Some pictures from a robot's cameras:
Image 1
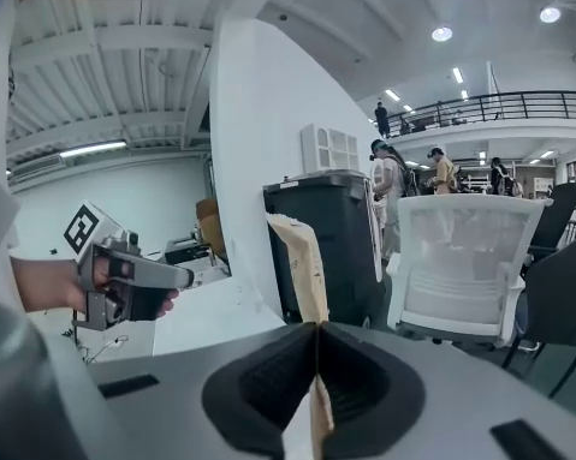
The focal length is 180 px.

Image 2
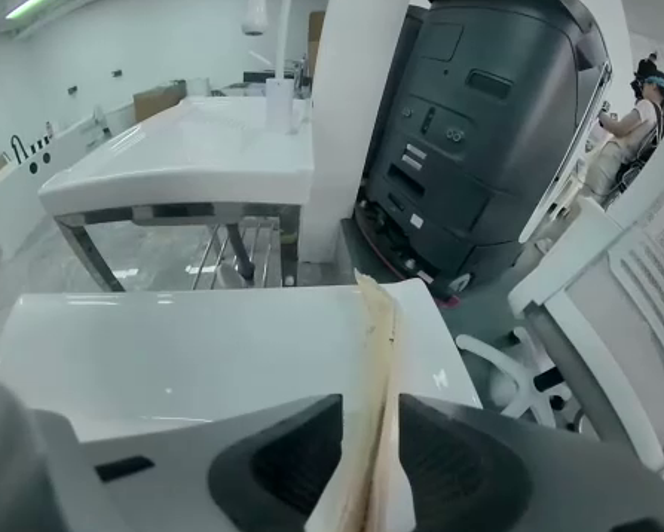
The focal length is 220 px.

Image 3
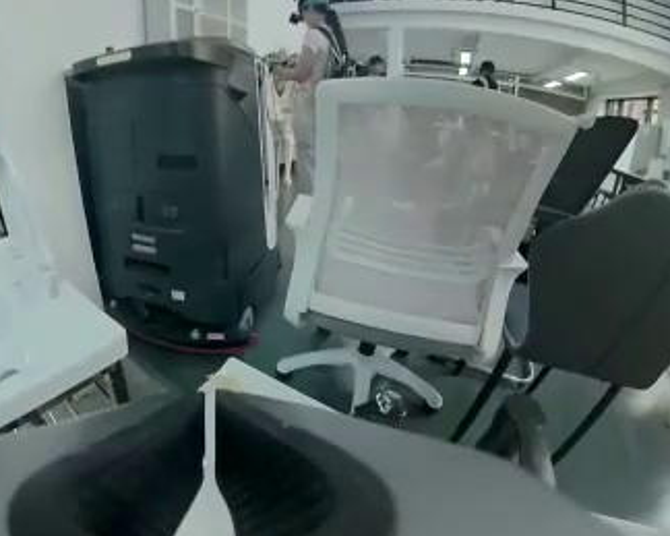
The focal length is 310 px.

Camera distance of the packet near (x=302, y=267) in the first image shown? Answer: Around 12.3 cm.
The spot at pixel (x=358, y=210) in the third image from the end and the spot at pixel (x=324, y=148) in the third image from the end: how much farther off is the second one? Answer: Roughly 129.0 cm farther from the camera.
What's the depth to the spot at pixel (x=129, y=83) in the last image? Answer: The spot at pixel (x=129, y=83) in the last image sits about 63.8 cm away.
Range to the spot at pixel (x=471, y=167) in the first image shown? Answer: It's about 337.0 cm away.
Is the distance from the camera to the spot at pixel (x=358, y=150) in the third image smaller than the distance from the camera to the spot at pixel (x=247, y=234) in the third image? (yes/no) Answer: Yes.
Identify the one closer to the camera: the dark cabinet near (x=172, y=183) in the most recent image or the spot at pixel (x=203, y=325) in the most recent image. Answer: The dark cabinet near (x=172, y=183) in the most recent image is nearer.
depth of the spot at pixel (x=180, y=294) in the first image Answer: About 96.2 cm.
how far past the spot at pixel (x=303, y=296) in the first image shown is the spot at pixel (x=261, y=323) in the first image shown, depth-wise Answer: It's 54.0 cm farther away.
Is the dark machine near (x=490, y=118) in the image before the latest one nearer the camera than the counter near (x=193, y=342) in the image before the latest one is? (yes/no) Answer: No.
